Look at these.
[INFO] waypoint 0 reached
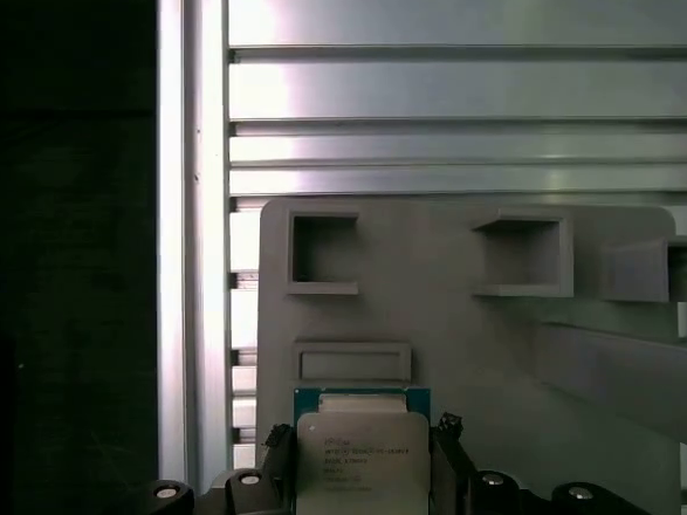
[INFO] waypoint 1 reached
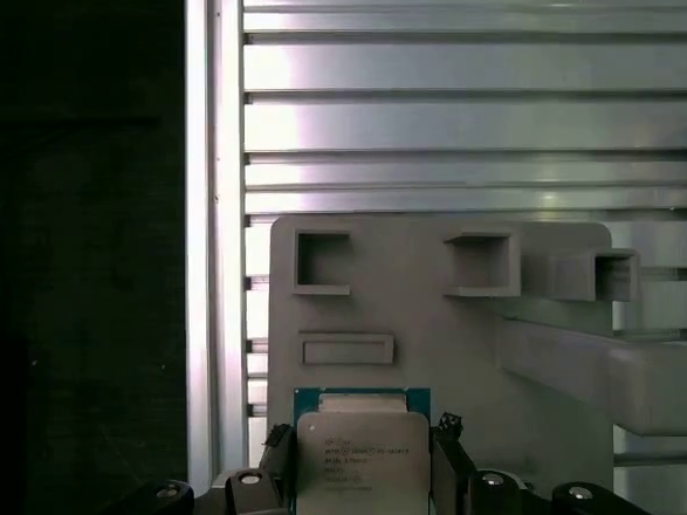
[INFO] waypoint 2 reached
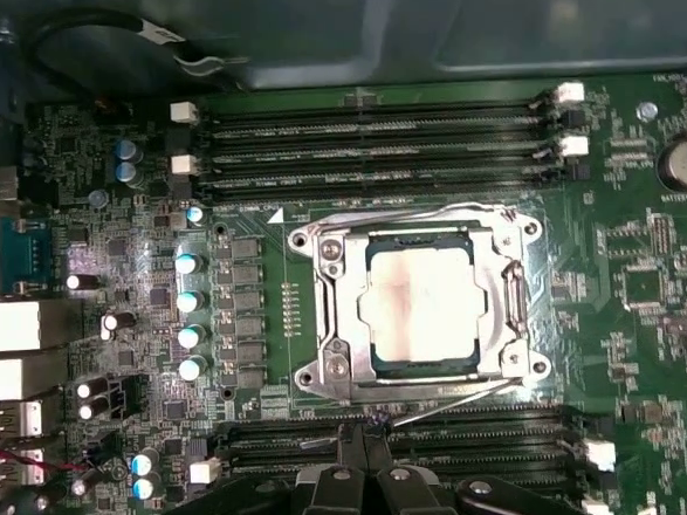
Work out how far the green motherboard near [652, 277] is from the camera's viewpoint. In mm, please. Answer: 193 millimeters.
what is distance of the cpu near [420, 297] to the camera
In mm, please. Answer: 182 millimeters.
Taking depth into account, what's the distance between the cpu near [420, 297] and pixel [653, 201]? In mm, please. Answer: 107 millimeters.
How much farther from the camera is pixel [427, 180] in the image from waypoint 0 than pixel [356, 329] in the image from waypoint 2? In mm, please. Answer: 65 millimeters.
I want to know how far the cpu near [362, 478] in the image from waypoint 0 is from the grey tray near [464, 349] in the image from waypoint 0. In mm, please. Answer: 109 millimeters.
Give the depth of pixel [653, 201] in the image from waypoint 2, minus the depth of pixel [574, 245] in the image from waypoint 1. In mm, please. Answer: -104 millimeters.
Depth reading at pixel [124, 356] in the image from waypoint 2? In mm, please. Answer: 186 millimeters.
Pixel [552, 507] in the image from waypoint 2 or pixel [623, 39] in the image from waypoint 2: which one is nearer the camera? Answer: Pixel [552, 507] in the image from waypoint 2.
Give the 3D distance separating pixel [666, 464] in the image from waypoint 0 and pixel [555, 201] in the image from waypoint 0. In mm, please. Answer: 148 millimeters.
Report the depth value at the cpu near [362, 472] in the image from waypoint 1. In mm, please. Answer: 147 millimeters.
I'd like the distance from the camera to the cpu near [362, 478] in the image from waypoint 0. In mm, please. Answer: 146 millimeters.
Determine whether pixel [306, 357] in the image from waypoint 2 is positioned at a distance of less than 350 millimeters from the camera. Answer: Yes.
